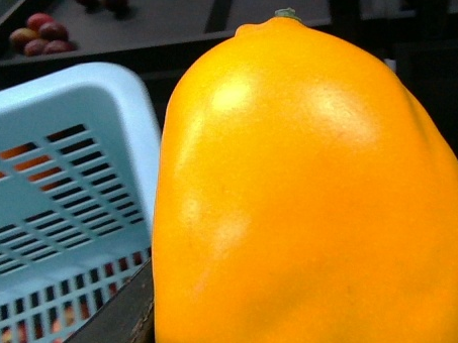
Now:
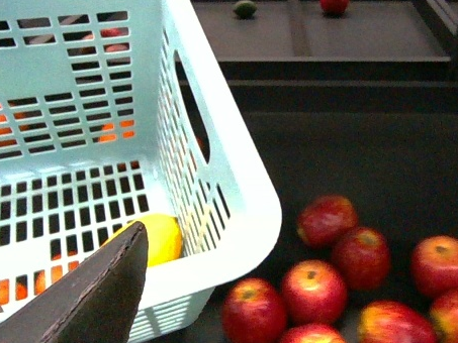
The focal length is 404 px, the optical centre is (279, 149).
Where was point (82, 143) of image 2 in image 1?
[87, 240]
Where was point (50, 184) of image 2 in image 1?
[67, 284]
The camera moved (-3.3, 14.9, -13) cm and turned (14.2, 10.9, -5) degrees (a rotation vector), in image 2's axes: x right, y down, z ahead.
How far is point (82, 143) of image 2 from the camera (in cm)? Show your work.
Same point in image 1: (87, 240)
Lens distortion: small
With the camera's turn undone = (87, 240) rotated by (-14.2, -10.9, 5) degrees = (-58, 349)
Shift in y = 349 − 143 = 206 px
Pixels from centre = 349 − 149 = 200 px
Depth = (focal length × move down − pixels from centre × move ahead) ÷ shift = (404 × 14.9 − 200 × (-13)) ÷ 206 = (6019.6 − (-2600)) ÷ 206 = 8619.6 ÷ 206 = 41.8 cm
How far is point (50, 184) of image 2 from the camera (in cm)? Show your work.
Same point in image 1: (67, 284)
Lens distortion: small
With the camera's turn undone = (67, 284) rotated by (-14.2, -10.9, 5) degrees = (-102, 410)
Shift in y = 410 − 184 = 226 px
Pixels from centre = 410 − 149 = 261 px
Depth = (focal length × move down − pixels from centre × move ahead) ÷ shift = (404 × 14.9 − 261 × (-13)) ÷ 226 = (6019.6 − (-3393)) ÷ 226 = 9412.6 ÷ 226 = 41.6 cm
